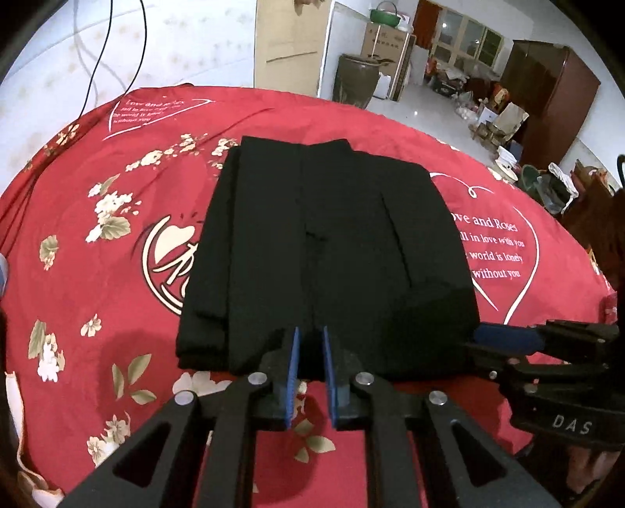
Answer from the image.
How far does the camera sit from point (134, 120)?
271 mm.
How far does the camera sit from point (199, 260)?
151 mm.
How far does the camera sit from point (474, 276)?
190 mm.
How far does the camera sit from point (306, 353)?
126 mm.
How far does the camera sit from point (423, 112)?
2071 mm.
How far does the camera sit from point (423, 115)?
2001 mm.
